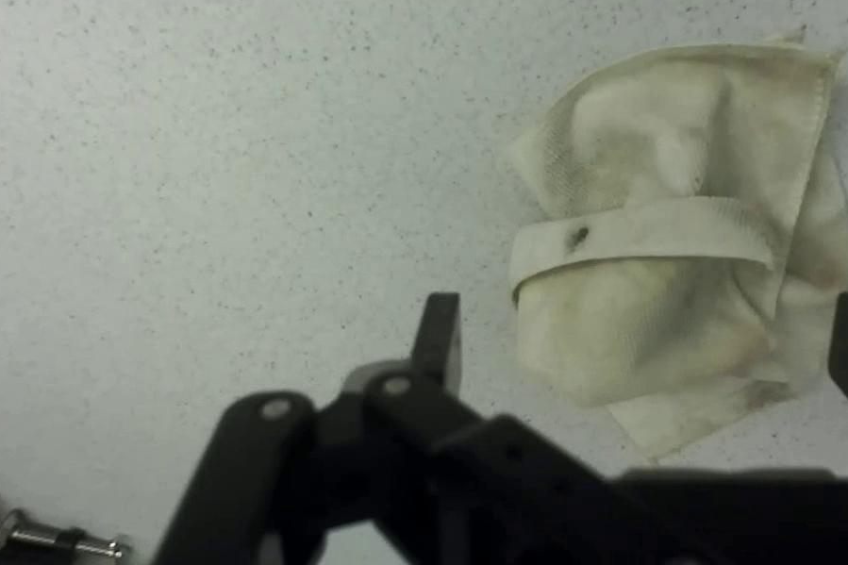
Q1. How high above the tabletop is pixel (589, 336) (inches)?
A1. 1.7 in

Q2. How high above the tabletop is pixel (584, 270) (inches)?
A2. 1.2 in

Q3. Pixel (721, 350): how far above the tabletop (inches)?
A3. 1.6 in

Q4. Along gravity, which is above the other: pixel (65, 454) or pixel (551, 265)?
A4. pixel (551, 265)

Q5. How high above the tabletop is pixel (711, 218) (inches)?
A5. 1.3 in

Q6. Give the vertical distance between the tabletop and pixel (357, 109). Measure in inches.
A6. 0.0 in

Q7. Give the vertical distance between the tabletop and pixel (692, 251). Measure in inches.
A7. 1.7 in

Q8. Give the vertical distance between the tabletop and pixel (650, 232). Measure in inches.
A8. 1.3 in

